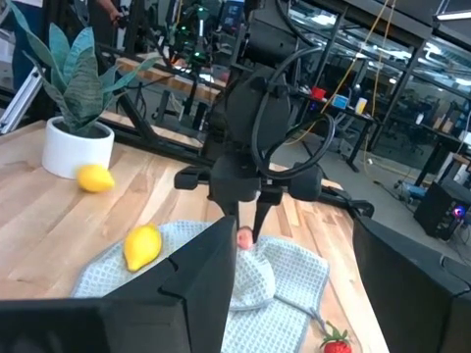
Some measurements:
1. How much more must the gripper move forward for its fingers to be level with the cloth located at column 282, row 273 in millimetres?
About 305 mm.
2. you need to point at the cloth located at column 282, row 273 - up or down in your camera picture?
Down.
